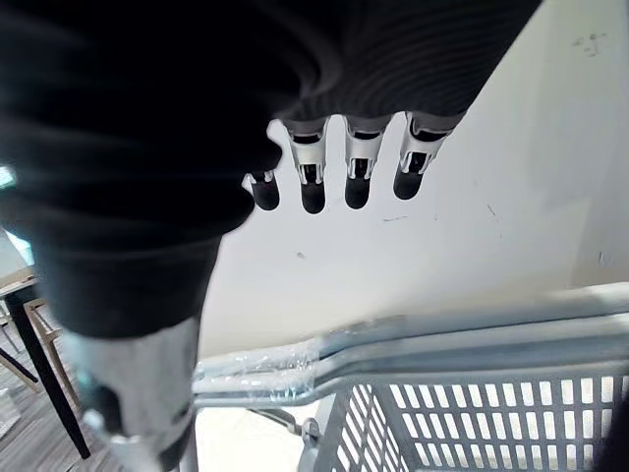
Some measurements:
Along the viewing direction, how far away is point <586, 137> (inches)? 16.8
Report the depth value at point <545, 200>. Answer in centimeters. 47.1
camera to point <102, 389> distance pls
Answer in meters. 0.067
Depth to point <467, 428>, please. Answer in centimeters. 28.4
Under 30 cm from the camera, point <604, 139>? no
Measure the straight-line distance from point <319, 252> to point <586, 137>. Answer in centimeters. 44.2
